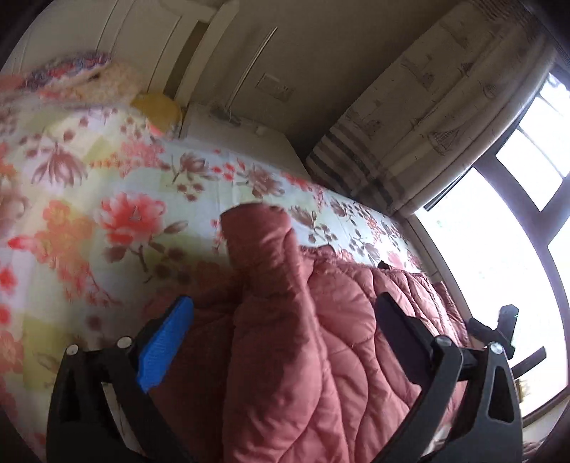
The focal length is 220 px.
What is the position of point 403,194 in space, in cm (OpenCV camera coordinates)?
(41.4, -13.9, 67.8)

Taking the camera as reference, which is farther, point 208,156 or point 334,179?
point 334,179

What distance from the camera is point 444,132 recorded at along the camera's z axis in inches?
23.00

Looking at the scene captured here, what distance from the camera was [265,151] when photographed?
81.6 centimetres

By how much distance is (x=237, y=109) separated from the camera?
2.946 feet

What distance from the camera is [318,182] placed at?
37.71 inches

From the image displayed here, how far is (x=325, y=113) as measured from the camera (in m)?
1.048

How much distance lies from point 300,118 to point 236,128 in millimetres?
400

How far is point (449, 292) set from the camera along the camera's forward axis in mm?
543

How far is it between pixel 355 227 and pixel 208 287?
35.8 cm

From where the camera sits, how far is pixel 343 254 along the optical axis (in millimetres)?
370

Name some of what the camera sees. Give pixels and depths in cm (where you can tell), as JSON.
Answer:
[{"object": "bright window", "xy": [498, 249]}, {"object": "flowered bed sheet", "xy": [107, 220], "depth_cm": 16.7}, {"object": "salmon-pink quilted padded garment", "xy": [321, 356]}]

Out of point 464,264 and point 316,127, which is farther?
point 316,127

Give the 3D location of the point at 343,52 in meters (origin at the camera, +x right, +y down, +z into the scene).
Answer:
(0.291, -0.887, 0.768)

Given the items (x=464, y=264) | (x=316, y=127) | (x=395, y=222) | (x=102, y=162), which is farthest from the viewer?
(x=316, y=127)

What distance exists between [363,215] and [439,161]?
37.2cm

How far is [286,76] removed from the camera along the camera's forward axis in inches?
32.75

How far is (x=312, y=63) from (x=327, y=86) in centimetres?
15.9
